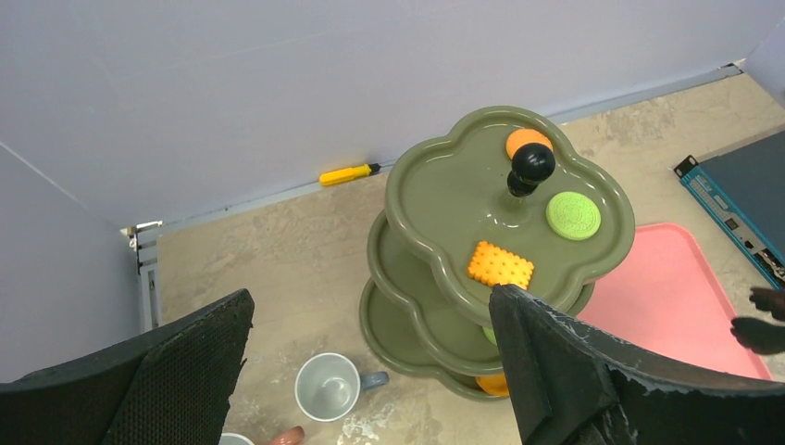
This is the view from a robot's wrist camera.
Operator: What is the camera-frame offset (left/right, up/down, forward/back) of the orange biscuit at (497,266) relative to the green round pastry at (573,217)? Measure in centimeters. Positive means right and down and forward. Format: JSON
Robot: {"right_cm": -6.9, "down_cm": 3.8, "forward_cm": -2.3}
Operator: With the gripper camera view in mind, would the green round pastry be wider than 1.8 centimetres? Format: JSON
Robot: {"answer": true}
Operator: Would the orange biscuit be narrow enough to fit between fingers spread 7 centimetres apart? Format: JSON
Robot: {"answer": true}
